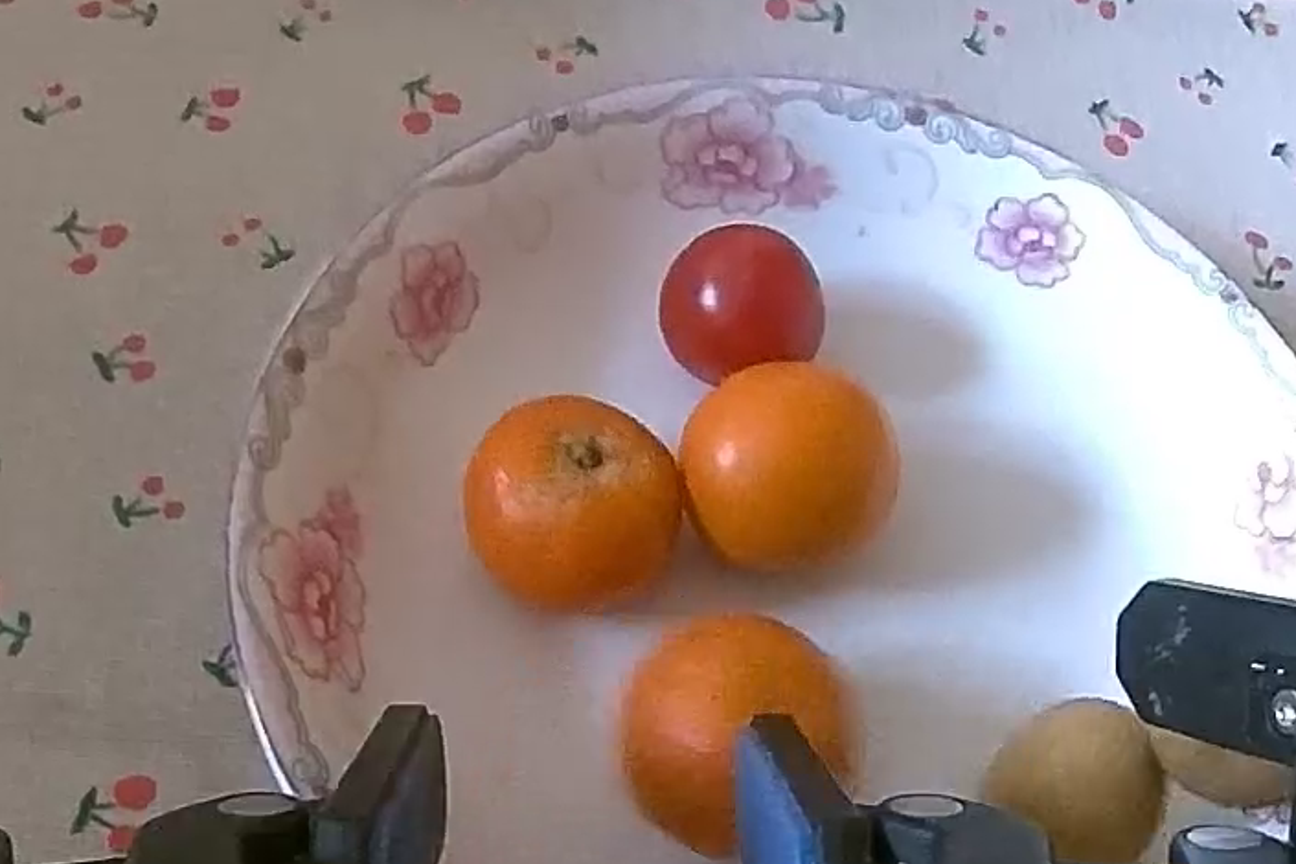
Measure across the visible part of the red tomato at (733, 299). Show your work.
Real size ≈ 2.7 cm
Edges: (658, 318), (817, 280)
Apparent size = √((817 − 658)² + (318 − 280)²) = 163 px
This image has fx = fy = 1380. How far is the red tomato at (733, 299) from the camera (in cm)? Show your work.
Distance from the camera = focal length × real size ÷ apparent size = 1380 × 2.7 ÷ 163 = 22.9 cm
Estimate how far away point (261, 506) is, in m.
0.189
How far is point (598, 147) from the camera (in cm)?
24.0
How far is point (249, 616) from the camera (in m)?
0.176
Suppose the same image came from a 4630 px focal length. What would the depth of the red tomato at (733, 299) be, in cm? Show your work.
Distance from the camera = focal length × real size ÷ apparent size = 4630 × 2.7 ÷ 163 = 76.7 cm
